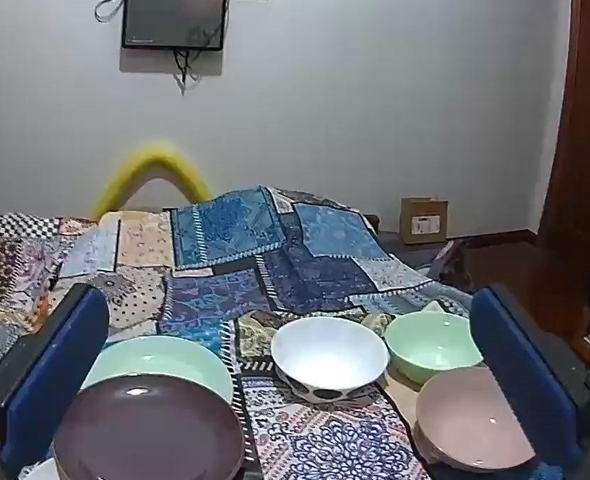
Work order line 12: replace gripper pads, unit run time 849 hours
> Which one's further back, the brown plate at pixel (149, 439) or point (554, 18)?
Point (554, 18)
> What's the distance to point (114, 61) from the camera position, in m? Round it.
1.5 m
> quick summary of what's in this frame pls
Several bowls and plates sit on a patchwork-patterned cloth between two dark blue gripper fingers, with a grey wall, a yellow arch shape and a cardboard box behind.
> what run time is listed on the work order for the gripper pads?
849 hours
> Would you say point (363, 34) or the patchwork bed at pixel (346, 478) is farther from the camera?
Point (363, 34)
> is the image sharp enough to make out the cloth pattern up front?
Yes, the pattern near the front is clear enough to make out, though the image is a bit soft overall.
